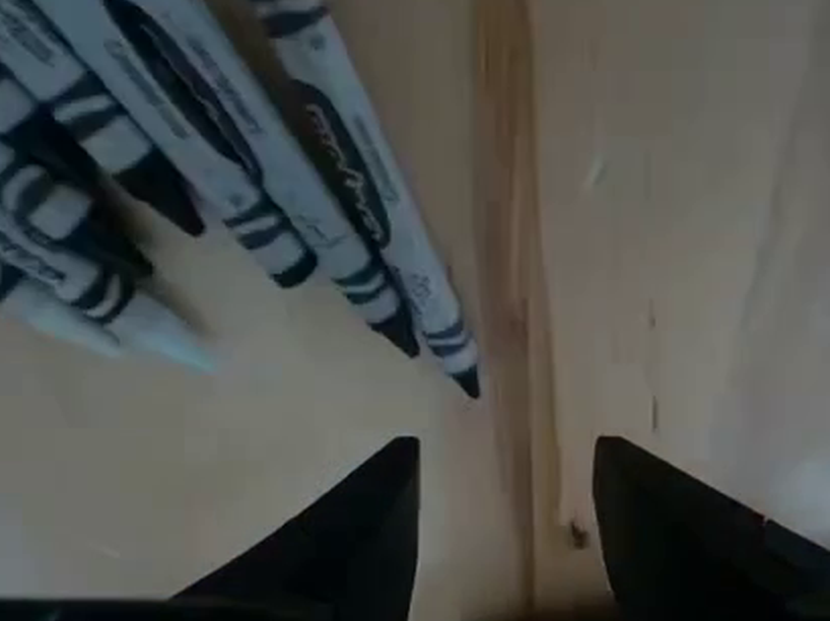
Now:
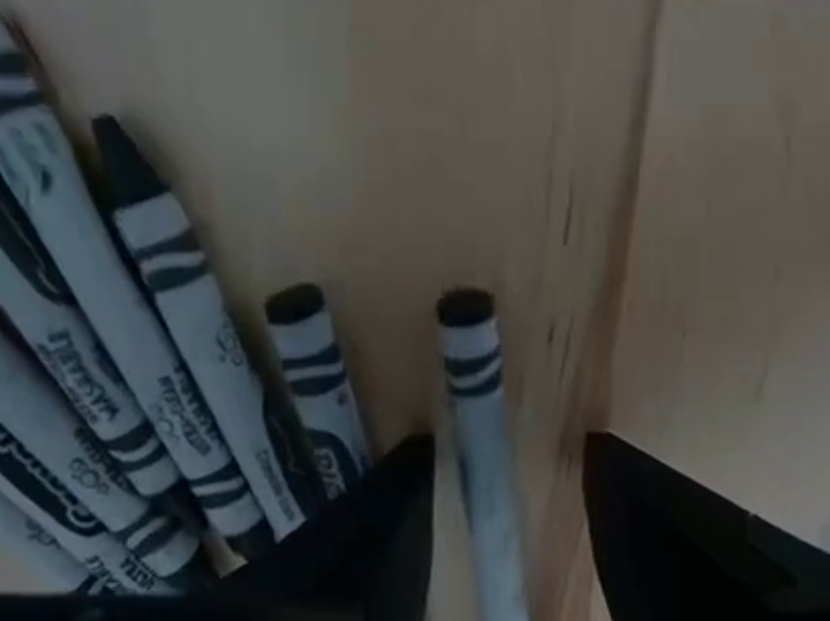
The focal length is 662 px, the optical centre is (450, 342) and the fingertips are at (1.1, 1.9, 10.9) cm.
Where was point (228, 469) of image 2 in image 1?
[87, 83]
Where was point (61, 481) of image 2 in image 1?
out of view
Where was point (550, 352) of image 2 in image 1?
out of view
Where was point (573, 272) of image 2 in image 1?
out of view
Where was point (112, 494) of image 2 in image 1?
out of view
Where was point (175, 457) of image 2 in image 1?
[13, 70]
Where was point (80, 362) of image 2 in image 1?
out of view
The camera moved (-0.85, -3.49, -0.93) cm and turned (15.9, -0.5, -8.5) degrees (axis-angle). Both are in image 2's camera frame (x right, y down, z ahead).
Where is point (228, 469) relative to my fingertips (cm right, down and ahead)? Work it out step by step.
Match in image 1: (87, 83)
Lens distortion: small
Without the rotation = (87, 83) rotated by (-15.9, 0.5, 8.5) degrees = (147, 233)
Disparity in y = 233 − 469 = -236 px
Pixels from centre = 233 − 342 = -109 px
Depth = (focal length × move down − pixels from centre × move ahead) / disparity = (662 × (-3.49) − (-109) × (-0.93)) / (-236) = (-2310.38 − 101.37) / (-236) = -2411.75 / (-236) = 10.2 cm
Right of the camera = (x − centre x) × depth / focal length = (228 − 450) × 10.2 / 662 = -3.4 cm
Down from the camera = (y − centre y) × depth / focal length = (469 − 342) × 10.2 / 662 = 2.0 cm
Offset = (right, down, depth) − fingertips = (-3.4, 2.0, 10.2) − (1.1, 1.9, 10.9) = (-4.5, 0.1, -0.7) cm
Between the fingers? maybe
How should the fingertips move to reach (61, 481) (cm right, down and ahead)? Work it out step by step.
Match in image 1: out of view, so can't triangulate
Depth ≈ 9.9 cm
Right of the camera = (x − centre x) × depth / focal length = (61 − 450) × 9.9 / 662 = -5.8 cm
Down from the camera = (y − centre y) × depth / focal length = (481 − 342) × 9.9 / 662 = 2.1 cm
Offset = (right, down, depth) − fingertips = (-5.8, 2.1, 9.9) − (1.1, 1.9, 10.9) = (-6.9, 0.2, -1.0) cm
Between the fingers? no
